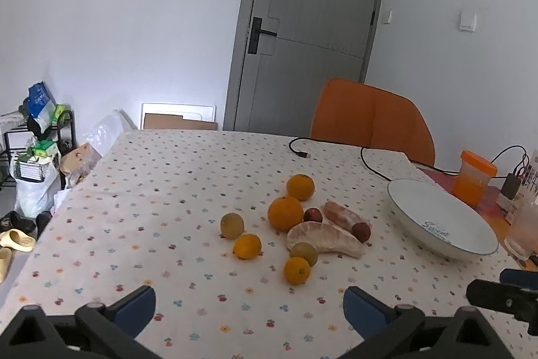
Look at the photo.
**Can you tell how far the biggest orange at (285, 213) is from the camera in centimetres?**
about 32.4 cm

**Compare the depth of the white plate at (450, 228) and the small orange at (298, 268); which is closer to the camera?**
the small orange

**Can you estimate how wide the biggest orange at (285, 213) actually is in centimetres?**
about 4.1 cm

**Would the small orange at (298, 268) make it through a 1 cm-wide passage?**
no

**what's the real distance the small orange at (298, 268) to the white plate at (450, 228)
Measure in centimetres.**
about 32.3 cm

